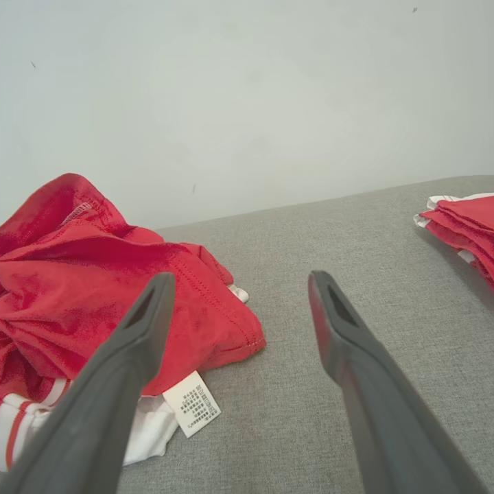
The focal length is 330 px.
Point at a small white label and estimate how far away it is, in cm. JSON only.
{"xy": [187, 396], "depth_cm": 21.3}
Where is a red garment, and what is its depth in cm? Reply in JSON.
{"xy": [56, 292], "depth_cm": 19.6}
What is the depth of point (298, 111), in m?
0.532
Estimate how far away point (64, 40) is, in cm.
47.8
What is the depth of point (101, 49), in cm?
48.4
